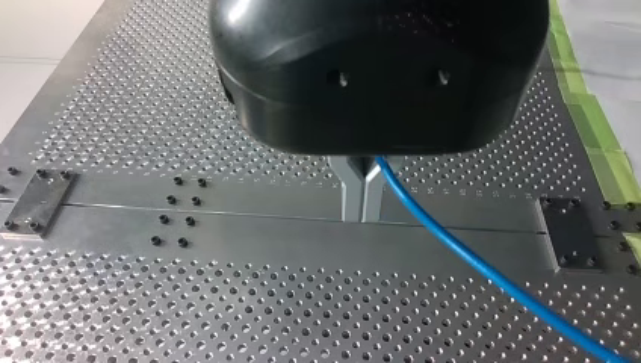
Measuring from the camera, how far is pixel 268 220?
54.3 centimetres

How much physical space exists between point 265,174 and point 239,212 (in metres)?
0.067

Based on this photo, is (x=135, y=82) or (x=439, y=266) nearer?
(x=439, y=266)

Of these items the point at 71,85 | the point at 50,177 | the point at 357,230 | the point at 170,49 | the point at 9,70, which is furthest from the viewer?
the point at 9,70

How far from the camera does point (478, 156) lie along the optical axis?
24.11 inches

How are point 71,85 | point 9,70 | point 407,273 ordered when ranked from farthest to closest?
point 9,70 > point 71,85 > point 407,273

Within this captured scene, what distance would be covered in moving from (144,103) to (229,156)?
17.3 centimetres

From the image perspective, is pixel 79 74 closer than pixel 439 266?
No

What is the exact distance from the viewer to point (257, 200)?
0.561 metres

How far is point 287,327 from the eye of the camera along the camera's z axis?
45.8cm

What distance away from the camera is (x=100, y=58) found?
0.743 m

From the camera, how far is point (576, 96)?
2.282 feet

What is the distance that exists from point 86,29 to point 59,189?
37.3 cm

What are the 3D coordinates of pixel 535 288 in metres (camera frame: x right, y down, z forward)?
(0.223, 0.098, 0.490)

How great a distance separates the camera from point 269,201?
0.559 meters

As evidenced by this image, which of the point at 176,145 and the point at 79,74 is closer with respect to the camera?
the point at 176,145

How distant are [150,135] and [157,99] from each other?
7.8 centimetres

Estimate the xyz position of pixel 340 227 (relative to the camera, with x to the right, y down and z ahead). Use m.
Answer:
(0.018, 0.037, 0.537)

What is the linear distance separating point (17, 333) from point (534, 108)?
701 millimetres

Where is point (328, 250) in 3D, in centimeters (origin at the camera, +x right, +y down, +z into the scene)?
(0.4, 6.1, 51.6)

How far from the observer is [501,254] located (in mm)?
517

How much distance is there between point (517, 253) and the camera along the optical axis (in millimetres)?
518

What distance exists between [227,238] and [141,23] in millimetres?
499
